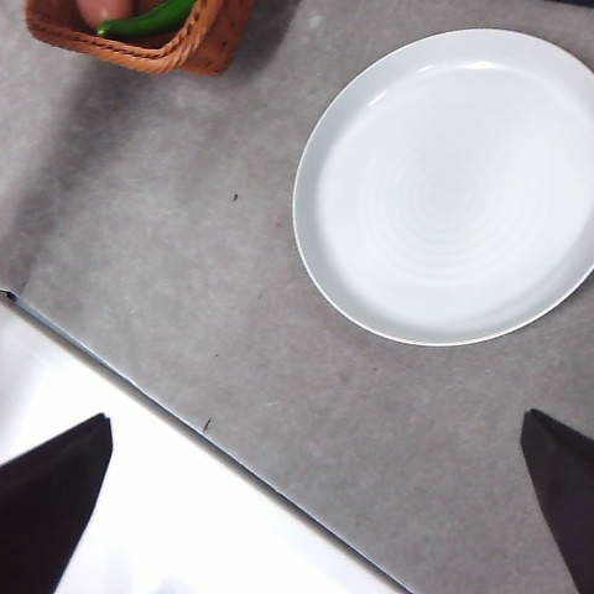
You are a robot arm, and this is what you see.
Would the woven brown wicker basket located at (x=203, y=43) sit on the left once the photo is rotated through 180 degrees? No
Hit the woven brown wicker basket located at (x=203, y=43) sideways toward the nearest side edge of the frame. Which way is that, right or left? Left
